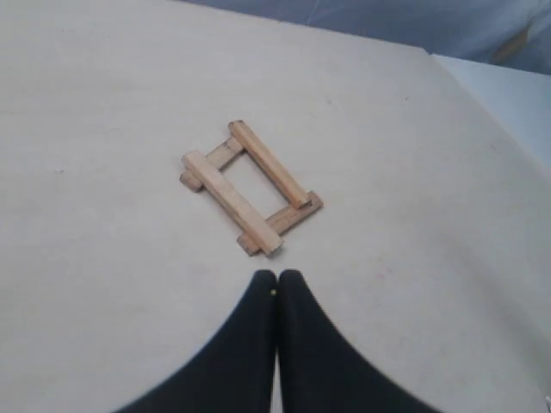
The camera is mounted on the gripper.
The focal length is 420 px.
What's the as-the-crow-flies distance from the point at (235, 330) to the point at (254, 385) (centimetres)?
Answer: 1.9 centimetres
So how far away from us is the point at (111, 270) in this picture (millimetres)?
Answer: 278 millimetres
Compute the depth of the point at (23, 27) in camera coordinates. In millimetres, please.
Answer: 405 millimetres
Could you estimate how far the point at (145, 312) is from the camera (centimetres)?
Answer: 26.9 centimetres
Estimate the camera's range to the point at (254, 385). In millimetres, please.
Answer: 65 millimetres
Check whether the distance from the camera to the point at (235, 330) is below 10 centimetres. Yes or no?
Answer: yes
